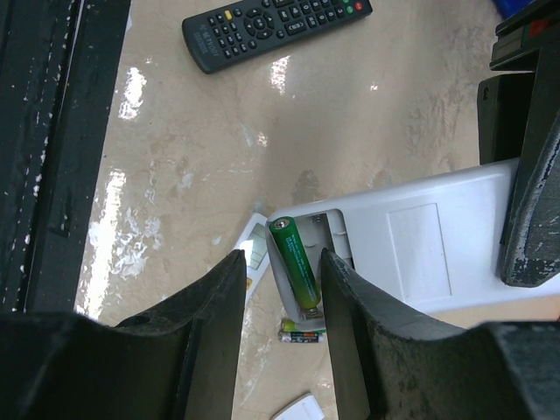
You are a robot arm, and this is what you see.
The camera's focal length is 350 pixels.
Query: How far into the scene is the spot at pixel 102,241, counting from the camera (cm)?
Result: 29.0 cm
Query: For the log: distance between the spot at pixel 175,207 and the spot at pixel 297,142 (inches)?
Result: 5.1 in
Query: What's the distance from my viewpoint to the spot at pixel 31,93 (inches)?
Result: 10.7 in
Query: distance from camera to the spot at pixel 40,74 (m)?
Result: 0.273 m
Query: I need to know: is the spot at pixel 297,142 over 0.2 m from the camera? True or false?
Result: true
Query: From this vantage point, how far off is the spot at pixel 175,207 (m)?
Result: 0.304 m
